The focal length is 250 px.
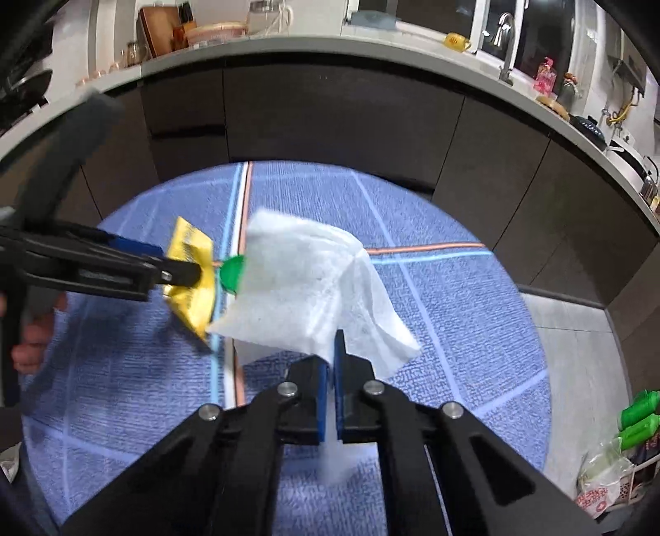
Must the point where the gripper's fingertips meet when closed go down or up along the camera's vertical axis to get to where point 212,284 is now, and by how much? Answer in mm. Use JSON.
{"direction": "up", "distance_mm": 29}

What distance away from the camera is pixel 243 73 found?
1.699ft

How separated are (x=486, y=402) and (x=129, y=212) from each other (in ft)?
1.47

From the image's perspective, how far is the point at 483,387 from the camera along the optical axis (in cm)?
15.7

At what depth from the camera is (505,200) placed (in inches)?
27.56

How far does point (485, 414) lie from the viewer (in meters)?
0.14

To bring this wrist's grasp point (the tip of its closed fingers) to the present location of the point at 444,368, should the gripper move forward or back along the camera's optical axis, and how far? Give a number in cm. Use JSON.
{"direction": "forward", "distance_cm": 4.0}

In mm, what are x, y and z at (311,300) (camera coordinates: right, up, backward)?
(-9, -12, -118)

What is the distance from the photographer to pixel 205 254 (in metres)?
0.17

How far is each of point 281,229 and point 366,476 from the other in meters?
0.17

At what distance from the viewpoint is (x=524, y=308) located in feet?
0.70

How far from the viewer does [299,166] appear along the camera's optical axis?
1.161ft

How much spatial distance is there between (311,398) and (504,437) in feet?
0.55

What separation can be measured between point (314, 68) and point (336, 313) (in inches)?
27.00

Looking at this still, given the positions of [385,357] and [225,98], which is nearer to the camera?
[385,357]

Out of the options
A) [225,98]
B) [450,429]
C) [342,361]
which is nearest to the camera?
[450,429]

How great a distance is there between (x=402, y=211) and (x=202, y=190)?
0.26 m

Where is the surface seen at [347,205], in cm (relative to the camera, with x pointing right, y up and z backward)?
(2.0, 8.1, -29.3)

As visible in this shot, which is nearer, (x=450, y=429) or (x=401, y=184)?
(x=450, y=429)

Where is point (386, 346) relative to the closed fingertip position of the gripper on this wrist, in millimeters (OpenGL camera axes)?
(30, -4, -7)

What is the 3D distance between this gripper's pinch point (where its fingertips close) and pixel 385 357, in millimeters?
31

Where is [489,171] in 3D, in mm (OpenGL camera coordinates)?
(502, 327, -641)

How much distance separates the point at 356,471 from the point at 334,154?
2.480 feet

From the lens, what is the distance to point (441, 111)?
0.55 meters

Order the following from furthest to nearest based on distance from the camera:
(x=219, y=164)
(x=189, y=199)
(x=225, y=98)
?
(x=219, y=164) > (x=225, y=98) > (x=189, y=199)

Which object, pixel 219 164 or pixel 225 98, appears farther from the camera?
pixel 219 164

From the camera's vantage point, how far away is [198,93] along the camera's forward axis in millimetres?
561
